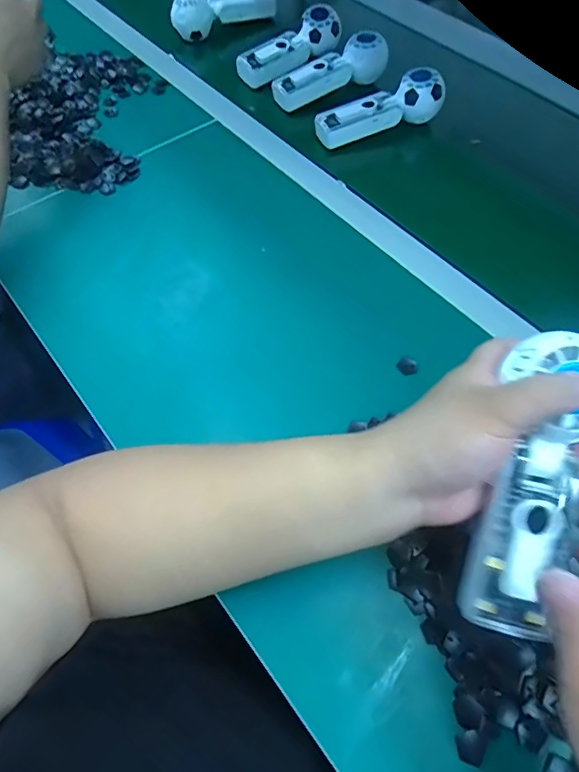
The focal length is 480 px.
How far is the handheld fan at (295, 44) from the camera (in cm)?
71.4
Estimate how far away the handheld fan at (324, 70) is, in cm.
67.8
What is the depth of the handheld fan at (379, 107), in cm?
63.1
